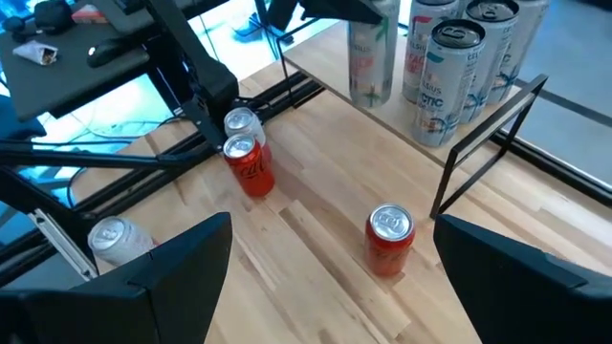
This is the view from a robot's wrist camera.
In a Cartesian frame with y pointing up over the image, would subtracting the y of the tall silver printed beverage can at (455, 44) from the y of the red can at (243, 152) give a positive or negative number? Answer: negative
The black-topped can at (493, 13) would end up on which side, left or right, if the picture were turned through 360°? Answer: right
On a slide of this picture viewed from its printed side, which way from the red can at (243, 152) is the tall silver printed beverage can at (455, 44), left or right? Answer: right
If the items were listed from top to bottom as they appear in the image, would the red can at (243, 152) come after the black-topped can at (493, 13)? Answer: yes
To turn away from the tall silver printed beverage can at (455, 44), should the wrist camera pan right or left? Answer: left
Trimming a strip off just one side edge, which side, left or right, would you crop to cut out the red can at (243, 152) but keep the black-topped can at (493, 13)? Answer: left
